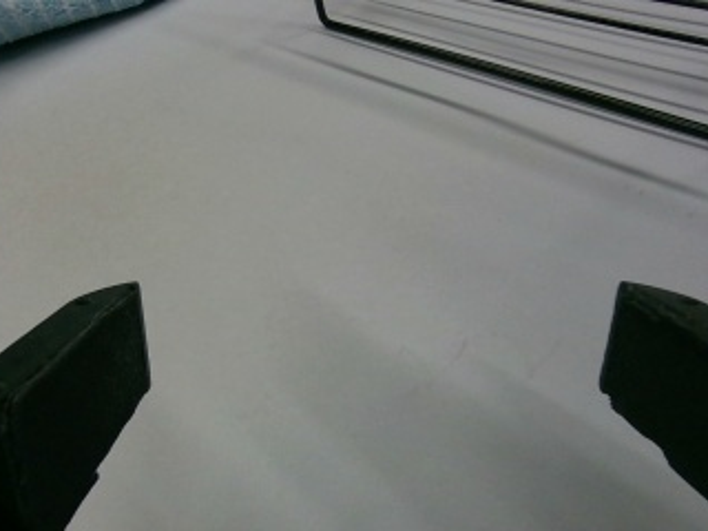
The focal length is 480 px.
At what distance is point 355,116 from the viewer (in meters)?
0.212

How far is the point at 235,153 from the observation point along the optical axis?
209 mm

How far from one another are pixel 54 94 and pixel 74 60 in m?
0.033

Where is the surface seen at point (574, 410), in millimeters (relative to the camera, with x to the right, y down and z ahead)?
(57, 38, 128)

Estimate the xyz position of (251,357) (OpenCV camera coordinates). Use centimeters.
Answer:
(-3.2, 2.9, 14.9)

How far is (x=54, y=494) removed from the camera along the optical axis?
6.1 centimetres

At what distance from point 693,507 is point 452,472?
0.053m

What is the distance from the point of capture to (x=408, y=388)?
5.38 inches

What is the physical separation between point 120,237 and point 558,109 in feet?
0.601

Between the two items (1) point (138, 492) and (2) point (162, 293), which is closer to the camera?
(1) point (138, 492)

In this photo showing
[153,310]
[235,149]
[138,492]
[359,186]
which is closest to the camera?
[138,492]

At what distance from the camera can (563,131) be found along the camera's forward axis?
0.614ft

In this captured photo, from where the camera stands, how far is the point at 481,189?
0.578 feet

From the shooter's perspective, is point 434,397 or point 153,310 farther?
point 153,310

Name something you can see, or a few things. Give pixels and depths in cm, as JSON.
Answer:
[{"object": "towel", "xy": [3, 25], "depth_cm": 28.7}]

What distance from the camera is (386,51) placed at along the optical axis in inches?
9.35

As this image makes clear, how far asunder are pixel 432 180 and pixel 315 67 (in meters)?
0.101

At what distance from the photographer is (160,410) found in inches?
5.61
